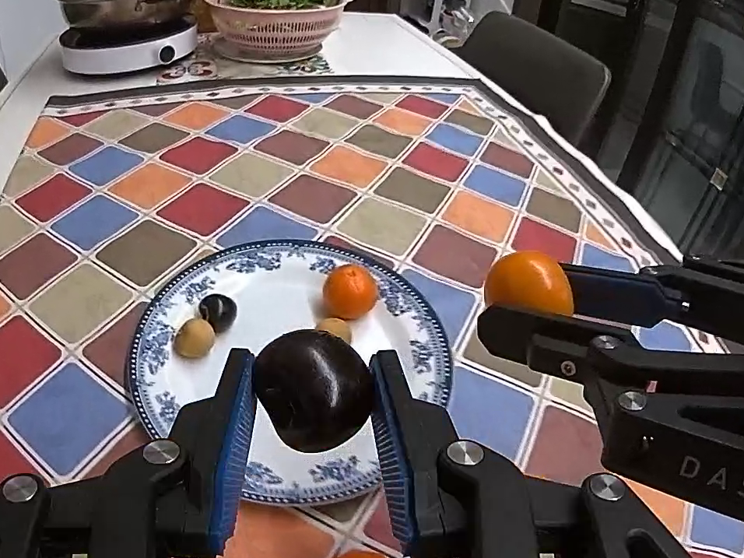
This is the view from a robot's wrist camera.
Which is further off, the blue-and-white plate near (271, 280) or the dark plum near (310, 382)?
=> the blue-and-white plate
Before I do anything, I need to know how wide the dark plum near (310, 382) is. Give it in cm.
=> 2.5 centimetres
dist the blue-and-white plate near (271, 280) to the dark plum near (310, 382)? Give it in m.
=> 0.271 metres
